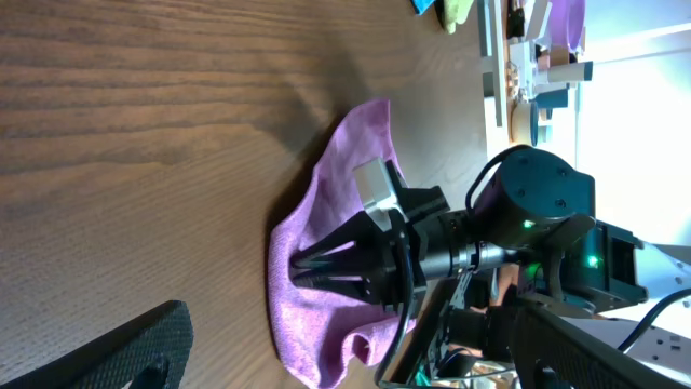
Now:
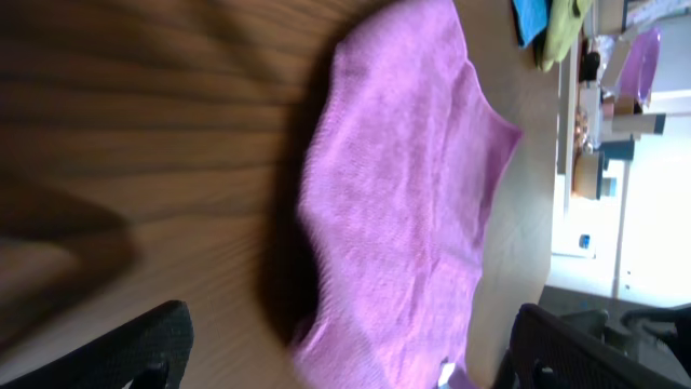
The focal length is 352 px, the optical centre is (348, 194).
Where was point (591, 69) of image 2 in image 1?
[517, 25]
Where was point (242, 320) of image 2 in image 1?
[155, 230]
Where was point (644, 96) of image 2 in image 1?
[575, 46]
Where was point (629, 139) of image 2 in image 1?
[565, 88]
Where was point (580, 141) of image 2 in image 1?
[512, 93]
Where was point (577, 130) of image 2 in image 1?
[508, 83]
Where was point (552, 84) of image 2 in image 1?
[468, 44]
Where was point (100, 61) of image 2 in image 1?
[22, 65]
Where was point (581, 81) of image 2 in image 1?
[510, 37]
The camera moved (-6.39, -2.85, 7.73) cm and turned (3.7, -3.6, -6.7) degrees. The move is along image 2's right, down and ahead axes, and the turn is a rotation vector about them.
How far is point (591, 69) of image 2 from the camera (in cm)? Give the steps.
Match in image 1: (517, 25)
Lens distortion: small
Corrected for the turn = (517, 25) rotated by (-3.7, 3.6, 6.7) degrees = (558, 69)
Disparity in x = 558 - 591 = -33 px
Pixels from centre = 558 - 348 = 210 px
Depth = (focal length * move right - pixels from centre * move ahead) / disparity = (352 * (-6.39) - 210 * 7.73) / (-33) = (-2249.28 - 1623.3) / (-33) = -3872.58 / (-33) = 117.4 cm
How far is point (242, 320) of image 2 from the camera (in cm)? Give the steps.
Match in image 1: (155, 230)
Lens distortion: small
Corrected for the turn = (155, 230) rotated by (-3.7, 3.6, 6.7) degrees = (178, 231)
Disparity in y = 231 - 320 = -89 px
Pixels from centre = 231 - 194 = 37 px
Depth = (focal length * move down - pixels from centre * move ahead) / disparity = (352 * (-2.85) - 37 * 7.73) / (-89) = (-1003.2 - 286.01) / (-89) = -1289.21 / (-89) = 14.5 cm
